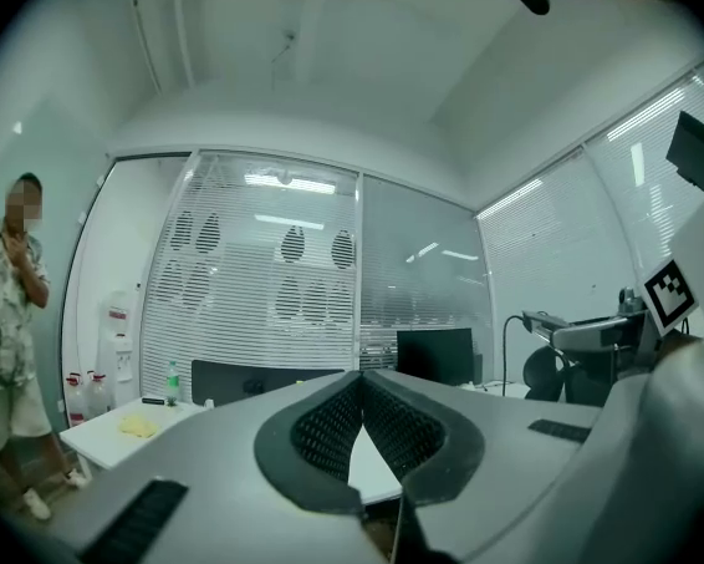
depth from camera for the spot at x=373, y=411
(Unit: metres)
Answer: It's 0.09 m away.
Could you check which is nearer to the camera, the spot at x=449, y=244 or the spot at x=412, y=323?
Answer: The nearer one is the spot at x=412, y=323.
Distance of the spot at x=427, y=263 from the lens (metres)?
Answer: 1.31 m from the camera.
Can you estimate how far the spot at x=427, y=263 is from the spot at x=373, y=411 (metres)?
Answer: Roughly 1.35 m in a straight line.
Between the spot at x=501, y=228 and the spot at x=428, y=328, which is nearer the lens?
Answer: That would be the spot at x=428, y=328.
